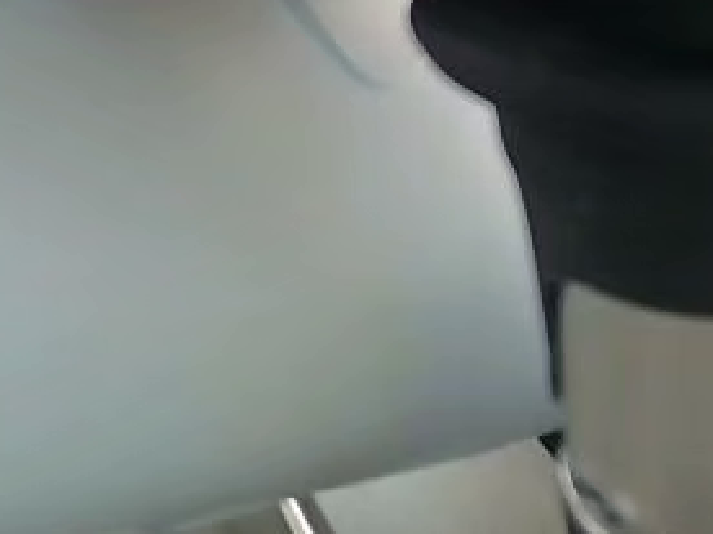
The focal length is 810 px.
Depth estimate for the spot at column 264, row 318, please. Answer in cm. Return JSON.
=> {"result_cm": 8.5}
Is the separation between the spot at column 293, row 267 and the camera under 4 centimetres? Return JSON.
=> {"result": false}
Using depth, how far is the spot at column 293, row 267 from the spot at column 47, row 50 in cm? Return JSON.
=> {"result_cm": 3.4}
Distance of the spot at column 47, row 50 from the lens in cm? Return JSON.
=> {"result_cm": 7.4}
